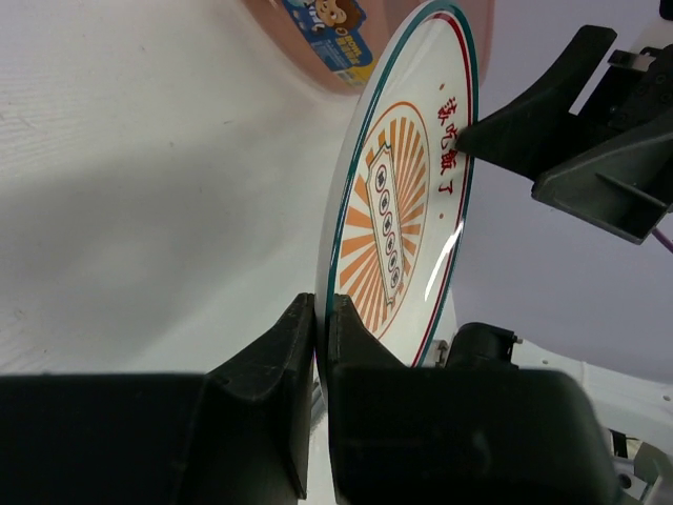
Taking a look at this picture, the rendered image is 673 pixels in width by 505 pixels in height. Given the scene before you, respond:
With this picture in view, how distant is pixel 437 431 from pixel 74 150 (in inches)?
10.54

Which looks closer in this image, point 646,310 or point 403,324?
point 403,324

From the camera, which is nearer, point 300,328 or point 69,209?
point 300,328

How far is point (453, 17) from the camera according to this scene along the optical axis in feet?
0.516

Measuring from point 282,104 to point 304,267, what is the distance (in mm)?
162

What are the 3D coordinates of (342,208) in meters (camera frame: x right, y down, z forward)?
(0.001, -0.013, 0.113)

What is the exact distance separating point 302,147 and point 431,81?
267 millimetres

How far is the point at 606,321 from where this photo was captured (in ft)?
2.441

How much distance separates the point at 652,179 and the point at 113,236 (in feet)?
1.009

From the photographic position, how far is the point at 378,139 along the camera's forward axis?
14.5cm

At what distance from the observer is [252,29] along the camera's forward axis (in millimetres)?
362

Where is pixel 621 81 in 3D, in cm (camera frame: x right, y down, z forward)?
(18.0, -11.3, 25.9)

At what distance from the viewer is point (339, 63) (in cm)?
38.4

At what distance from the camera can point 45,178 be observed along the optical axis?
220 millimetres

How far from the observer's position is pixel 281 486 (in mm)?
78

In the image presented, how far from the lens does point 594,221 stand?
215 millimetres

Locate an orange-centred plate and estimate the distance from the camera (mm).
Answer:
(394,231), 185 mm

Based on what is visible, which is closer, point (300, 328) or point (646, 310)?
point (300, 328)
